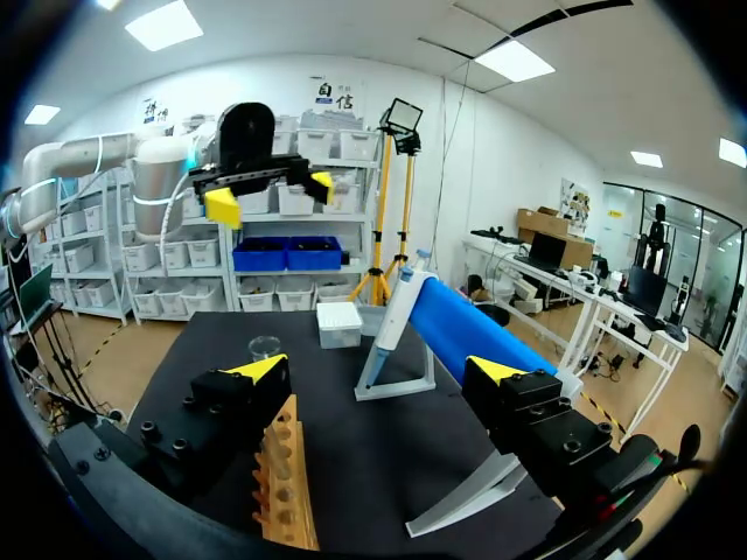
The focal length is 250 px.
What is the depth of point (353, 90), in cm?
193.3
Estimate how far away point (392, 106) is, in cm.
138.2
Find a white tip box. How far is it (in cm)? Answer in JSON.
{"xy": [341, 323], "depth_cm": 58.3}
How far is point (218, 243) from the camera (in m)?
1.718
